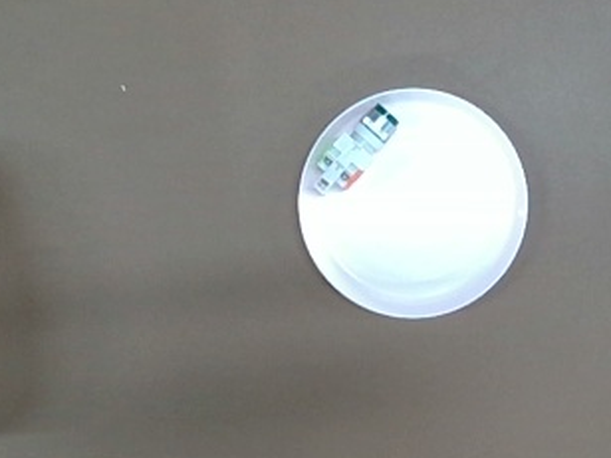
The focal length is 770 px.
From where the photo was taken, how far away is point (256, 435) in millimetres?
667

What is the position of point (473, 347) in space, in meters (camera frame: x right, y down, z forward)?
(0.142, 0.101, 0.633)

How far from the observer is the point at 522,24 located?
60.9 cm

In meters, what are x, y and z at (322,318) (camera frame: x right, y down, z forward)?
(0.015, 0.076, 0.651)

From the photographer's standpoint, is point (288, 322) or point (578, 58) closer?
point (578, 58)

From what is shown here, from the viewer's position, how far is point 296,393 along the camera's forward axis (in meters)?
0.659

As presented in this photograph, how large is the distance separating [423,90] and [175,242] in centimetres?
24.3

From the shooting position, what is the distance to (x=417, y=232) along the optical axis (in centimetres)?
62.6

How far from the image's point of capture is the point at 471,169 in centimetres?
61.6

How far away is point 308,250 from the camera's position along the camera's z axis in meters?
0.628

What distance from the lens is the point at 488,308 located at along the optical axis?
62.9 cm

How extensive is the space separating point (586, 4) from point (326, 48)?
0.692ft

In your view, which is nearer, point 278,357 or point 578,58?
point 578,58

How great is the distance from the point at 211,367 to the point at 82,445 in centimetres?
13.8

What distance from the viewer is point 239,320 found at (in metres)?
0.662

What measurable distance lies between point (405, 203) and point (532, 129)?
0.391 ft

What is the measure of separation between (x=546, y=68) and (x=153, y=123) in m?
0.325

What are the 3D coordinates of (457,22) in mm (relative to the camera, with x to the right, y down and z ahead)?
(123, -165, 617)

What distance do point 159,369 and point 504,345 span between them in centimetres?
29.7

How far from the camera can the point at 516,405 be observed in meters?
0.631

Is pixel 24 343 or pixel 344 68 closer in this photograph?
pixel 344 68
